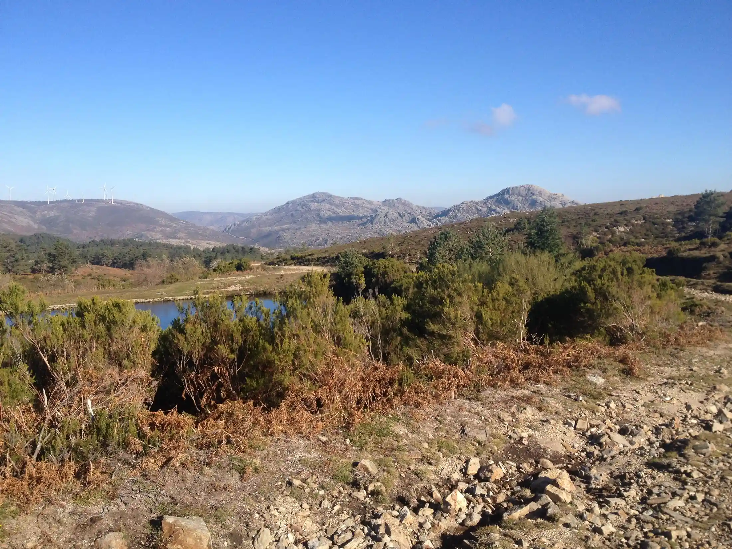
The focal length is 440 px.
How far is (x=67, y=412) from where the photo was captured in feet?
18.5

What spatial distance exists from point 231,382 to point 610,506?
21.3ft

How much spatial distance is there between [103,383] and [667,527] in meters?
7.12

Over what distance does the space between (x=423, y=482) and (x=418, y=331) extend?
6724 millimetres

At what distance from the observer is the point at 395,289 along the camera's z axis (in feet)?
76.4

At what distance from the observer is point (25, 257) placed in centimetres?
6384

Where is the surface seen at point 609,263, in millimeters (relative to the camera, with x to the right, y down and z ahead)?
(7187, -320, 13016)

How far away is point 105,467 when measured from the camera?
5047 millimetres

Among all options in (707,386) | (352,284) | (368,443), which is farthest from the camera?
(352,284)

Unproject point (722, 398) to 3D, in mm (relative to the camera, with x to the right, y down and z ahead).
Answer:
(6192, 2160, 7652)

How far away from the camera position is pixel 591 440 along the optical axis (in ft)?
21.6

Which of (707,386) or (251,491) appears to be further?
(707,386)

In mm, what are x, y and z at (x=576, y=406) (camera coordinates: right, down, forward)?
(3612, 2268, 7566)

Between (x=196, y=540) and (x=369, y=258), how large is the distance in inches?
2199

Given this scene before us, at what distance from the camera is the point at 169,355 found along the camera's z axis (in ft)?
30.2

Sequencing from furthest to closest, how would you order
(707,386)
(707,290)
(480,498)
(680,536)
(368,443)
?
(707,290), (707,386), (368,443), (480,498), (680,536)

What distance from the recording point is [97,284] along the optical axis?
174ft

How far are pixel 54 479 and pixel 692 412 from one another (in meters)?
9.05

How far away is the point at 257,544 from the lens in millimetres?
4230

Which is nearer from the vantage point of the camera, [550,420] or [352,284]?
[550,420]

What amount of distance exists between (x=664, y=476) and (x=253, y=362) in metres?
6.64

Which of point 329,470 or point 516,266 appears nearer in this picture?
point 329,470

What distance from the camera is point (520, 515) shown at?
185 inches
